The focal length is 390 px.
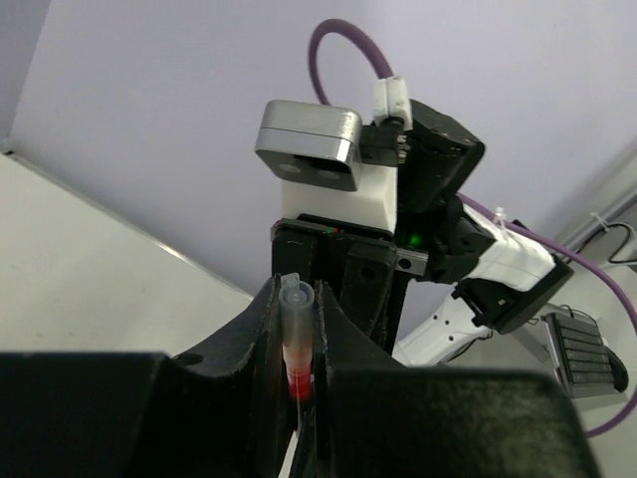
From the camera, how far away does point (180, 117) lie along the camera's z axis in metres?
0.713

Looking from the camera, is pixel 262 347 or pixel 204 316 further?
pixel 204 316

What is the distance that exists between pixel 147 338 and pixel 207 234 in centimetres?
27.8

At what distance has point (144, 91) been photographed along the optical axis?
2.279 feet

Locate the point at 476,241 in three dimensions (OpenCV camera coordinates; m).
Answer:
(0.127, 0.000, 0.311)

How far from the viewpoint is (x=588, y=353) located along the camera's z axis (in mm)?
768

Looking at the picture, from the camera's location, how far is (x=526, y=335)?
87.0 cm

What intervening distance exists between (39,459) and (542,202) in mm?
881

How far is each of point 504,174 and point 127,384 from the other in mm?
817

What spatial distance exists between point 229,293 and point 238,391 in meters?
0.761

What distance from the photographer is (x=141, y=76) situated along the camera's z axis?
683 mm

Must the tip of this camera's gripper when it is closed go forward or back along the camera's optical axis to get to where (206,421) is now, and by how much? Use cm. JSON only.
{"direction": "back", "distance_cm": 9.6}

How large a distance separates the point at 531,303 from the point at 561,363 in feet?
0.934

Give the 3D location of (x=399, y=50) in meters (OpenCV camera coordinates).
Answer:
(0.139, -0.323, 0.653)

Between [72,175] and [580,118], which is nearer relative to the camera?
[580,118]

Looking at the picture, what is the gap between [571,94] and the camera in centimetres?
67.5

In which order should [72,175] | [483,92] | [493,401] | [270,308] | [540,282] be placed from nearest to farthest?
[493,401] < [270,308] < [540,282] < [483,92] < [72,175]

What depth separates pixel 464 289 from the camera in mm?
535

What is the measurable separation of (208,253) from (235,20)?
452 mm

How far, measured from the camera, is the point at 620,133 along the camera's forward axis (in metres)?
0.703

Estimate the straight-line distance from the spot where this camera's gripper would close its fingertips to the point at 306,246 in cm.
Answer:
3.6

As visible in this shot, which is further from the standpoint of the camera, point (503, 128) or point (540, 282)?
point (503, 128)

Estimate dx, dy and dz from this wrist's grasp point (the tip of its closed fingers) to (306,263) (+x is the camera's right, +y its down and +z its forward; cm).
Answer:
(0.1, -0.7, 3.4)

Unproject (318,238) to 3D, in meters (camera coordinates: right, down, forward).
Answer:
(0.000, -0.002, 0.189)

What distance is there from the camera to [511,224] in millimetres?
473

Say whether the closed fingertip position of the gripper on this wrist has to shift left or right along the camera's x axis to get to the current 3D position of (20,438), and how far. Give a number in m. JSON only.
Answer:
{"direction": "left", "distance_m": 0.017}

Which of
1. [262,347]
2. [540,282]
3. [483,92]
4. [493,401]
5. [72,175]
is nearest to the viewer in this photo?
[493,401]
